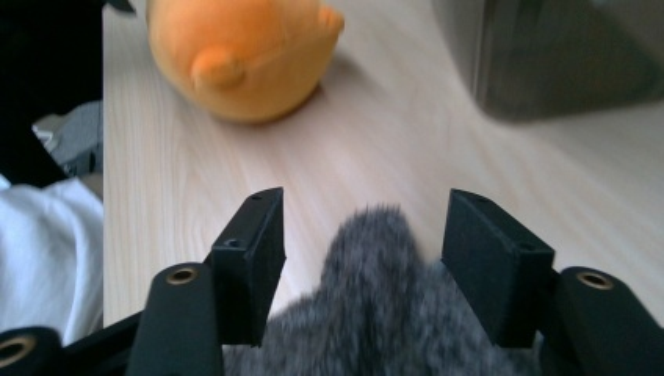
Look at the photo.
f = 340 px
I want to know how far the spot at (328, 39) is from the camera. Answer in centimeters.
Answer: approximately 23.8 centimeters
Looking at this photo, what's the depth of the spot at (526, 240) in centimeters?
Answer: approximately 7.2 centimeters
How much distance lies between the spot at (526, 240) and the spot at (310, 127), point to point in centimeters?
Answer: approximately 20.6 centimeters
How far does the spot at (602, 216) lie from the point of view of this shot in centimeters?
Answer: approximately 17.5 centimeters
How far is the spot at (310, 127) from me, looking through this camera in centimeters?
Answer: approximately 26.1 centimeters
